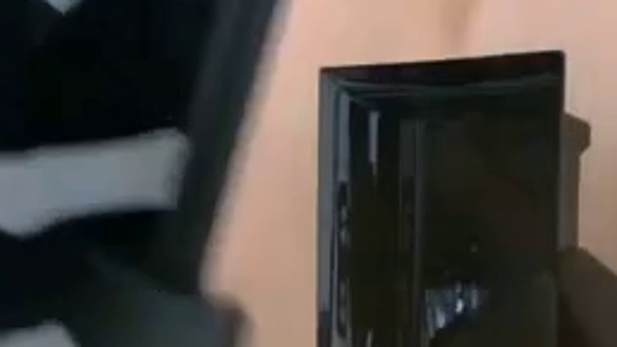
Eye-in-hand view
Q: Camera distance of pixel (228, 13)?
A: approx. 230 millimeters
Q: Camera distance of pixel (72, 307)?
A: approx. 249 millimeters
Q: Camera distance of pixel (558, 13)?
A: approx. 174 millimeters
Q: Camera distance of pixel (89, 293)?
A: approx. 243 millimeters
